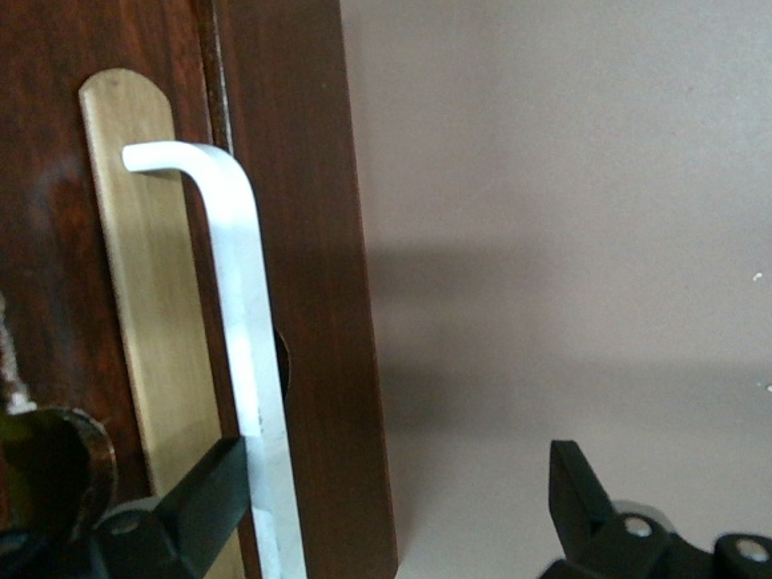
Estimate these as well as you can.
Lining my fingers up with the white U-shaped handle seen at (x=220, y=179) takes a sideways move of 4.5 cm left.
